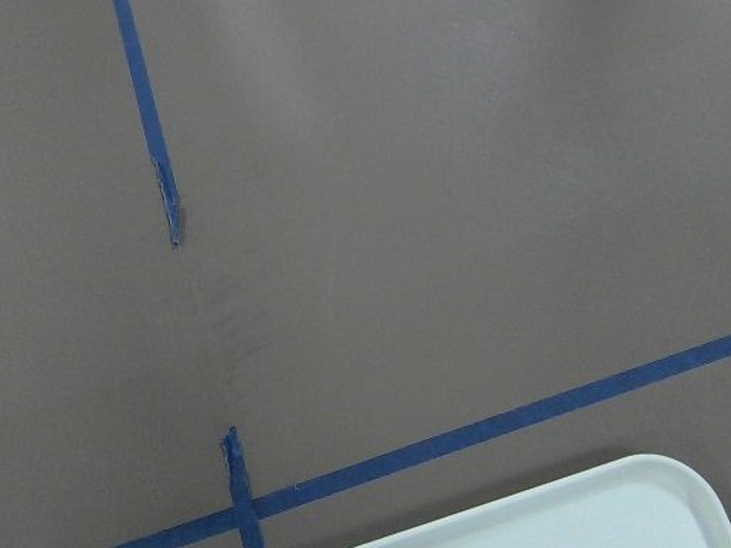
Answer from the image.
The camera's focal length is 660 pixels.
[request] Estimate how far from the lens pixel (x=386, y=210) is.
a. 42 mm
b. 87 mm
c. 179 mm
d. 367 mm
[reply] d.
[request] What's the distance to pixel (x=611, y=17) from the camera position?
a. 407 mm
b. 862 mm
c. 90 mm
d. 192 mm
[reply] a.
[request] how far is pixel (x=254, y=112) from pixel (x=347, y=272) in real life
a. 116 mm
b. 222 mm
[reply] a.
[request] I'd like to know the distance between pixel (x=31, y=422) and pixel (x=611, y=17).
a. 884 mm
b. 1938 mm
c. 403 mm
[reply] c.
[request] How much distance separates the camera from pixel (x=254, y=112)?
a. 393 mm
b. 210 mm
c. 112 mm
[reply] a.
